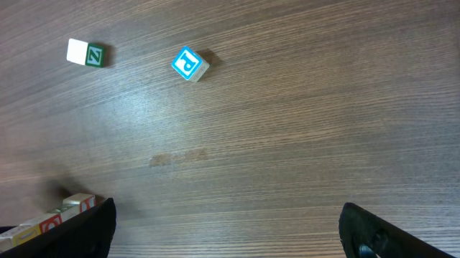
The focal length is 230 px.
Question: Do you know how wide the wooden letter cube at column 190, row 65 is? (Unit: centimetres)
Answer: 3.7

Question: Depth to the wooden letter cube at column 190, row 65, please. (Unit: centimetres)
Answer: 27.3

